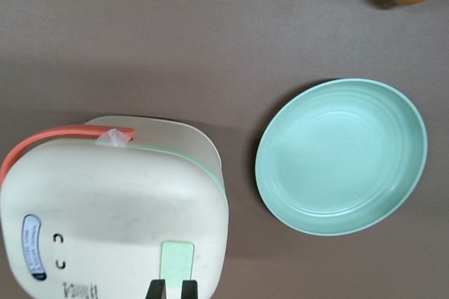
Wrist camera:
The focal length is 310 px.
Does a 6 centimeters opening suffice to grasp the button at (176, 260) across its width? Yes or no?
yes
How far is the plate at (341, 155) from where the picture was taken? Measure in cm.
approx. 38.5 centimeters
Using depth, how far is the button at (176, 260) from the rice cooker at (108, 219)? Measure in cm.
approx. 6.2 centimeters
